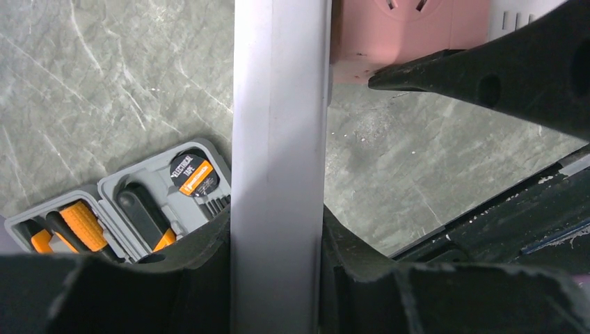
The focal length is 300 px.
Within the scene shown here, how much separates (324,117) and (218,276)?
0.187ft

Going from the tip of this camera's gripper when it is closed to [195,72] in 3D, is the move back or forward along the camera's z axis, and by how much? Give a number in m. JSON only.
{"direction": "forward", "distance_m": 0.094}

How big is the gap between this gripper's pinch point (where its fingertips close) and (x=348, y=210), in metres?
0.150

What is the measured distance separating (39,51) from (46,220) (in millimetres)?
163

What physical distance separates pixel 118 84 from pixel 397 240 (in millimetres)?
293

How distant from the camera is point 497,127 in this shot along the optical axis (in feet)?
0.787

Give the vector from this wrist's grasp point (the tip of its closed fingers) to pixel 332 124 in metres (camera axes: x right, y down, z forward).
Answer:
(0.038, -0.055, 0.102)

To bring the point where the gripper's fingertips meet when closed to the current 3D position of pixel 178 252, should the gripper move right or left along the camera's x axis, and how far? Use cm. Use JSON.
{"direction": "left", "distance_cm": 2.5}

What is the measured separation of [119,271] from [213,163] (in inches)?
8.47

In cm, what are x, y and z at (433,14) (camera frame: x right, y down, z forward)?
(5.2, -5.8, 11.1)

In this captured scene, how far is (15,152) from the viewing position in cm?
29.3

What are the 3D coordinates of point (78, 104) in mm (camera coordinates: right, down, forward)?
(-192, -58, 265)

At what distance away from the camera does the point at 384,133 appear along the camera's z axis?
25.1cm

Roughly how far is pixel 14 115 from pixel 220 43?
21.2cm

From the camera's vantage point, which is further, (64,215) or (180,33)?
(64,215)

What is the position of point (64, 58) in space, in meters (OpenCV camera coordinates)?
(-0.192, -0.092, 0.248)

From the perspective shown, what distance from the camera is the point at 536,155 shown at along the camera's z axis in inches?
9.71

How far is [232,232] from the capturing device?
97mm

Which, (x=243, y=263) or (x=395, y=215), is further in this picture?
(x=395, y=215)

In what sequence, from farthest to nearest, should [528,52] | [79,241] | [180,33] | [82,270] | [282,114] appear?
[79,241] → [180,33] → [282,114] → [528,52] → [82,270]

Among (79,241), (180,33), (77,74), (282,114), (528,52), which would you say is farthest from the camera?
(79,241)

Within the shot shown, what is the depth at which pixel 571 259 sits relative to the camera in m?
0.279

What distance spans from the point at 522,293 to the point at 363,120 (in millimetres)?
225

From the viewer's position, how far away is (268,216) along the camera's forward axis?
0.311 feet

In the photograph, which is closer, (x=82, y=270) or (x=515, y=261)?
(x=82, y=270)

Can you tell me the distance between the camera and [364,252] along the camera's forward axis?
0.271ft

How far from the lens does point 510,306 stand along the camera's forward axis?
3.1cm
